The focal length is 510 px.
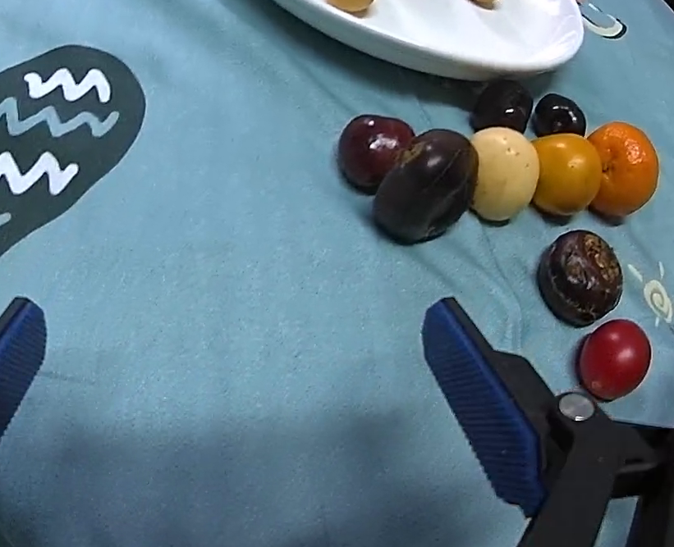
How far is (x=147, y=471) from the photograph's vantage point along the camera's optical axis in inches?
5.23

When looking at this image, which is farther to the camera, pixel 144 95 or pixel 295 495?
pixel 144 95

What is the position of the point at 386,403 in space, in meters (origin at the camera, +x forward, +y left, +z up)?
(0.165, -0.017, -0.044)

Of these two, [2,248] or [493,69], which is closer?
[2,248]

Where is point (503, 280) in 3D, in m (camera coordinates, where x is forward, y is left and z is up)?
(0.203, -0.069, -0.005)

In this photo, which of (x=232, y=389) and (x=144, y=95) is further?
(x=144, y=95)

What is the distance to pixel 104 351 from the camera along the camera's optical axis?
145 millimetres

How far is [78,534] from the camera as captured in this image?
0.12 metres

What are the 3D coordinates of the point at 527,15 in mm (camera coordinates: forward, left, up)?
(307, -144, 170)

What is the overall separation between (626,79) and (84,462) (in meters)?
0.40

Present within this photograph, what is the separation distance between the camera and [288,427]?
0.15m

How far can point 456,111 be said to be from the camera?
244mm

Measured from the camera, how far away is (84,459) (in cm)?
12.8

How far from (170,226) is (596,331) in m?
0.17

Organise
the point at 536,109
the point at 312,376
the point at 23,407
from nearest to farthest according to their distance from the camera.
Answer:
the point at 23,407 < the point at 312,376 < the point at 536,109

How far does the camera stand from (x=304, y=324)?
0.17m

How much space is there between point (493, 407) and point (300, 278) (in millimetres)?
100

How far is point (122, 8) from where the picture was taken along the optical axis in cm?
21.5

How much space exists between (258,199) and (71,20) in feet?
0.46

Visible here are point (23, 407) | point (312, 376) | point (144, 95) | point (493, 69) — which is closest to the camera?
point (23, 407)

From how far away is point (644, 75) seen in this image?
0.33 meters

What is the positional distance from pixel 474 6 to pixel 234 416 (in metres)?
0.29

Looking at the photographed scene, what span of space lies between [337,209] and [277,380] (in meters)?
0.07
